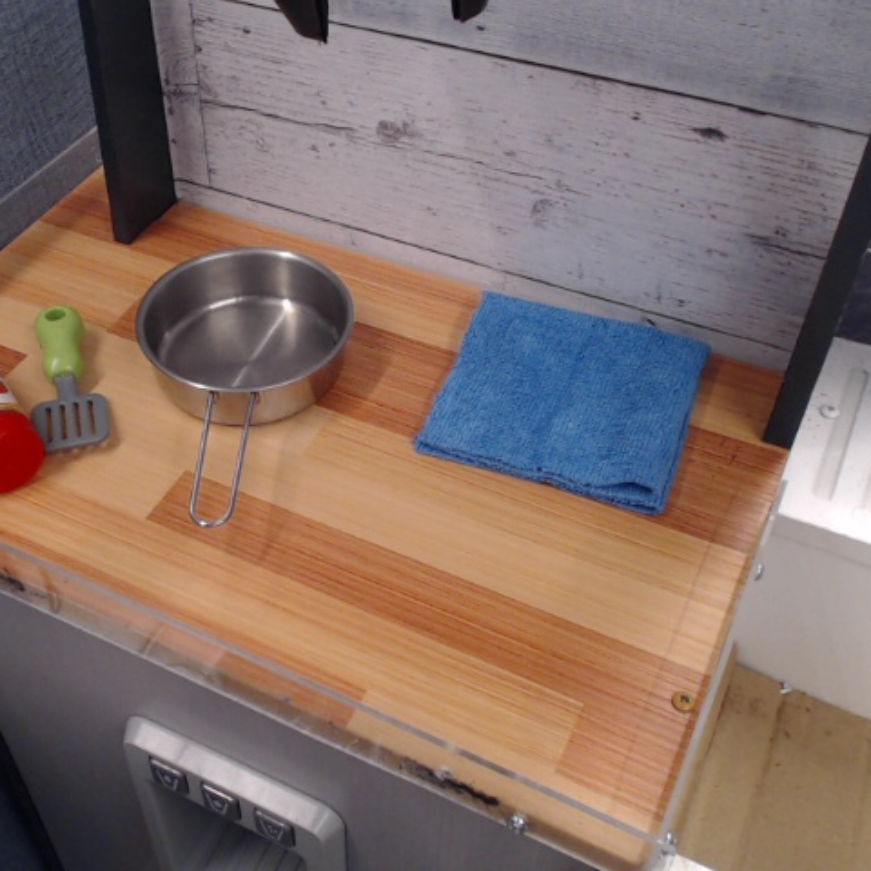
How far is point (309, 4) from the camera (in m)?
0.38
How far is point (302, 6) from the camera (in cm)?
38.3
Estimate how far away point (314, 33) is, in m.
0.40
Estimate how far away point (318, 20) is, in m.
0.40
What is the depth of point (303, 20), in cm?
39.3
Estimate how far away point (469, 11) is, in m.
0.40
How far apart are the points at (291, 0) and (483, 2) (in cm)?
7.0
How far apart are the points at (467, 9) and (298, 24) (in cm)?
6.1
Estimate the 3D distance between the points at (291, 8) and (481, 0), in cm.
6.8
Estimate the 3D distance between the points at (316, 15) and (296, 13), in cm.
0.8
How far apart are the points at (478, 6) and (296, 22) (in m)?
0.07
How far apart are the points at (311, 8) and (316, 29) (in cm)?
1.7
